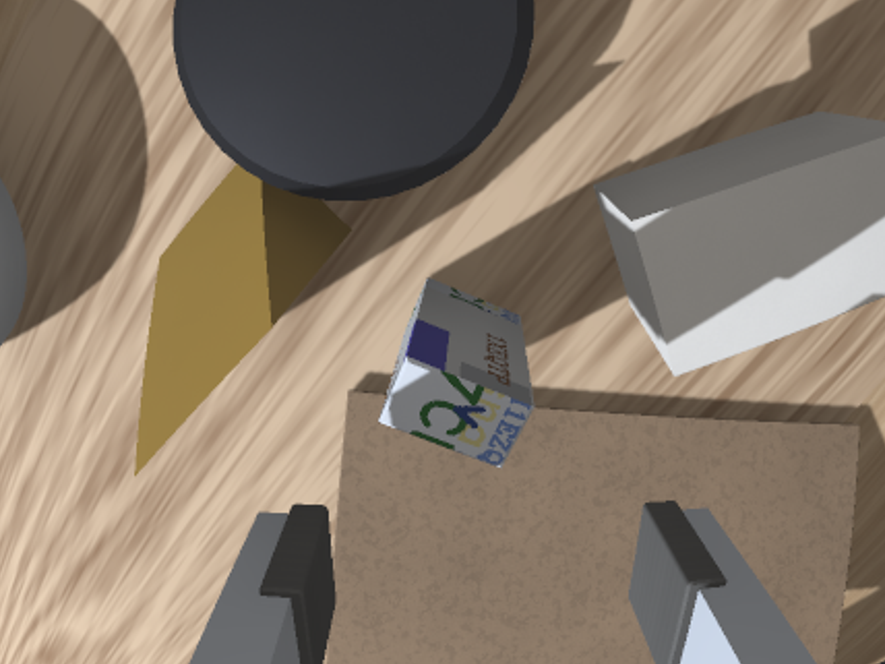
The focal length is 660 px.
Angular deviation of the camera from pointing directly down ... 22°
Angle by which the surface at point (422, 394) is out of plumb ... 90°
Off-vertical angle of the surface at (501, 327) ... 0°
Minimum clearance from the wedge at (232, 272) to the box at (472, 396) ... 2.5 centimeters
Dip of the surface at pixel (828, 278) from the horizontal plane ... 0°
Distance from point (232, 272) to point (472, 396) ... 5.9 centimeters
